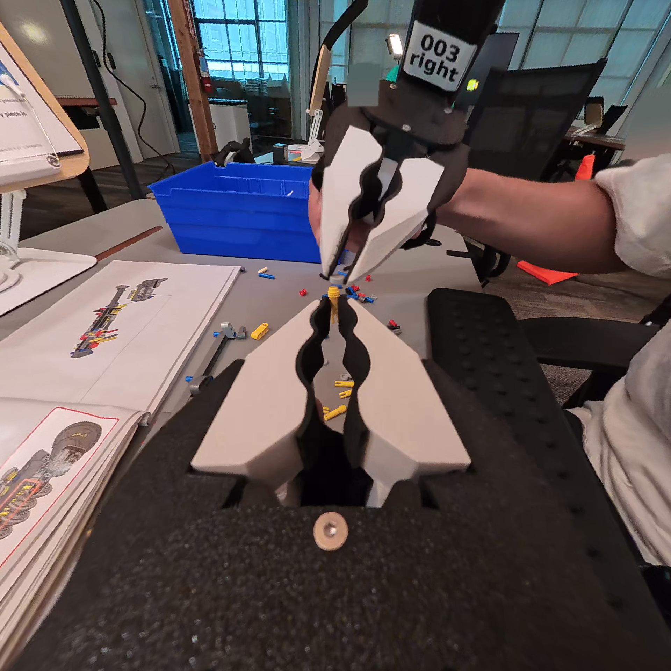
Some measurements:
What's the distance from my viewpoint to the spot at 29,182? about 32.5 centimetres
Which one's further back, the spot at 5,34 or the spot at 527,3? the spot at 527,3
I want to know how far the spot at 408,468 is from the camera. about 6.4 centimetres
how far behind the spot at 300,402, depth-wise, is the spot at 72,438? about 12.4 centimetres
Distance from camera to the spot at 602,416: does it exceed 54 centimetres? no
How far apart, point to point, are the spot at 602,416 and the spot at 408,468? about 37.2 centimetres
